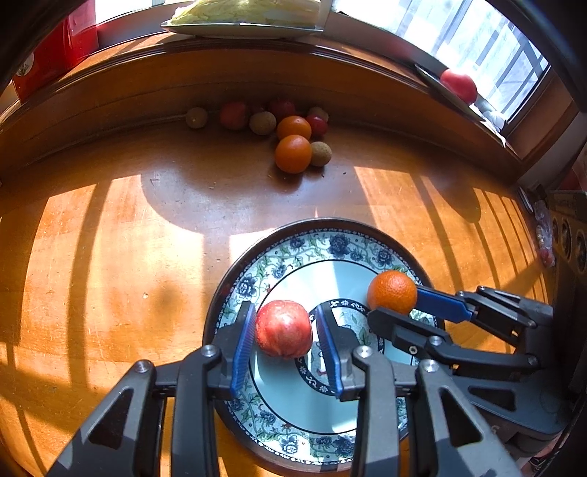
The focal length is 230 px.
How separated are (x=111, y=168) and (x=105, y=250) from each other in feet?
0.304

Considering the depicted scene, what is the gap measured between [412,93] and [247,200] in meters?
0.268

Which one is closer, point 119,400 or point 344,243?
point 119,400

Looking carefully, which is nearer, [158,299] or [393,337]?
[393,337]

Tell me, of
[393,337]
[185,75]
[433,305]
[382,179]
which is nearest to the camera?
[393,337]

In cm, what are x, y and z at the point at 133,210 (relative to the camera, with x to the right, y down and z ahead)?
(-12.3, -3.2, 15.3)

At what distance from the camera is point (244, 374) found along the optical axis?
0.078 metres

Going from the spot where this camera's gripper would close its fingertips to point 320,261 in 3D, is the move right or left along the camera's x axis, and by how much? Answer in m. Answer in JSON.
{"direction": "right", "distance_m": 0.026}

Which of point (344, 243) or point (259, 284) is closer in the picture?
point (259, 284)

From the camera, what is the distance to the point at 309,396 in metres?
0.120

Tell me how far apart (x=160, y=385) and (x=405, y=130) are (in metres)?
0.394

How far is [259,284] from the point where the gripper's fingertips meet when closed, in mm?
22

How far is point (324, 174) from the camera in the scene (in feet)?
0.674

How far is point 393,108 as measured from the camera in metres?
0.237

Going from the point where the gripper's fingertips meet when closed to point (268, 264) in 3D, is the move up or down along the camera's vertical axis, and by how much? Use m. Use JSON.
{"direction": "up", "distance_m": 0.026}

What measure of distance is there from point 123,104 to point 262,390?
0.977ft

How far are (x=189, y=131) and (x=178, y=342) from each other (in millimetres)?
201

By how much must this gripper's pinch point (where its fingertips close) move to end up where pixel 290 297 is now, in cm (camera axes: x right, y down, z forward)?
(0.5, -0.4, 1.4)

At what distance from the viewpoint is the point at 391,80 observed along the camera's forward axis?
7.66 inches

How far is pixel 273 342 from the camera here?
9.8 cm

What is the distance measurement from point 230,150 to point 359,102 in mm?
177

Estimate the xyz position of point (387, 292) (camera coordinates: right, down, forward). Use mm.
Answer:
(64, 26, 127)

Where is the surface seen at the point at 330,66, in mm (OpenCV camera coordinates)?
(51, -199, 180)

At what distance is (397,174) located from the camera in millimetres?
235

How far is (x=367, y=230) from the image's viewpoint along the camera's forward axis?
6.39 inches

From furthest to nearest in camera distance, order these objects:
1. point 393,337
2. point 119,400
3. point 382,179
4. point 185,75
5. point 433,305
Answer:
point 382,179, point 185,75, point 433,305, point 393,337, point 119,400

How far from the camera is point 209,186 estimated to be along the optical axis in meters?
0.175
